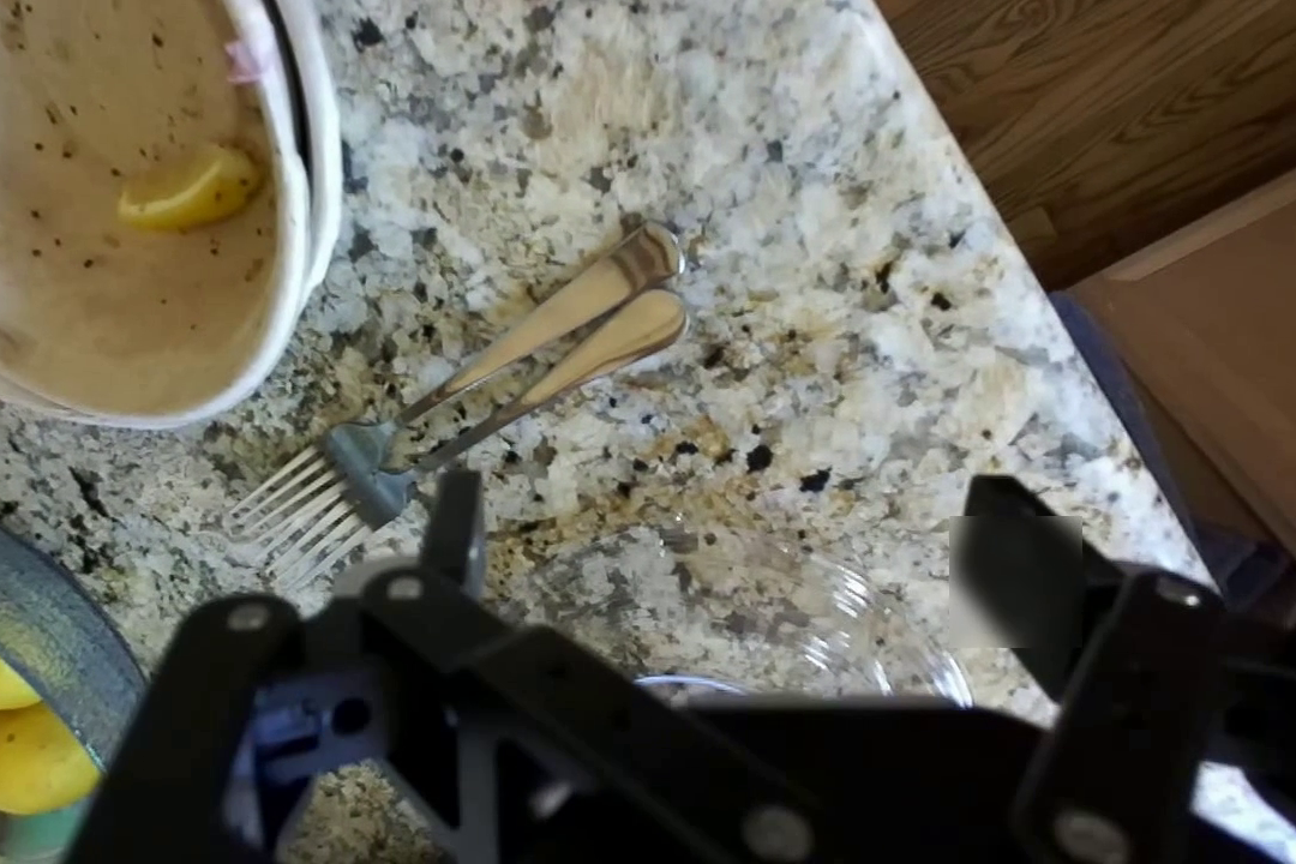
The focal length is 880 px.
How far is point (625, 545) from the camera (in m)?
0.354
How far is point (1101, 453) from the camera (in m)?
0.295
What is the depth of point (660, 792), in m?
0.072
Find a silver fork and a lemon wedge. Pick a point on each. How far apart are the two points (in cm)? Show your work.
Silver fork: at (637, 265), depth ≈ 29.6 cm
Lemon wedge: at (190, 190), depth ≈ 28.0 cm
Gap across the image ≈ 14.6 cm
Depth gap = 29.6 - 28.0 = 1.6 cm
Straight-line distance = sqrt(gap across the image^2 + depth gap^2) = sqrt(14.6^2 + 1.6^2) = 14.7 cm
